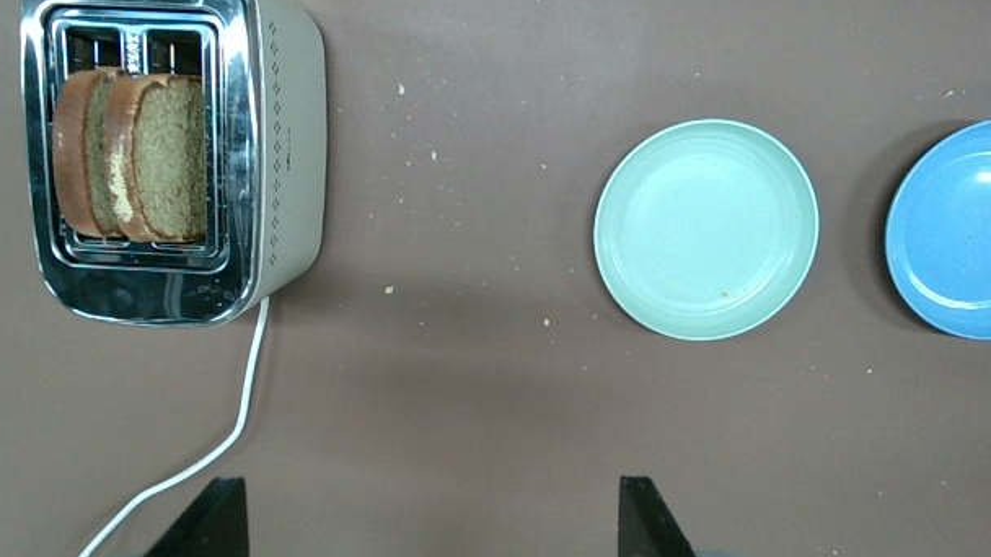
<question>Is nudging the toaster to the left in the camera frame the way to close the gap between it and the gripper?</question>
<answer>no</answer>
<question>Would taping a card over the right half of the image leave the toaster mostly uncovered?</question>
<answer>yes</answer>
